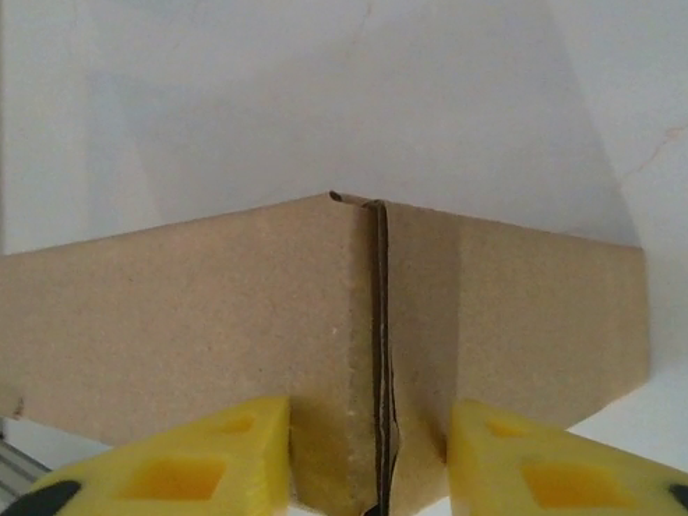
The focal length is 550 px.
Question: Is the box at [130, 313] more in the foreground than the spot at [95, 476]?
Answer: No.

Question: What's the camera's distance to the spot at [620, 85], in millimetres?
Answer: Its depth is about 201 mm.

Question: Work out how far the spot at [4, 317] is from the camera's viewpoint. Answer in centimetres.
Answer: Looks like 19.1 cm.

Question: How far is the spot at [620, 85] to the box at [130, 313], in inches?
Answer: About 7.4 in.

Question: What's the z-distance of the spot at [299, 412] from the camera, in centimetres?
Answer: Somewhere near 9.8 cm.

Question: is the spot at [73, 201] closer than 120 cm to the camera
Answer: Yes.

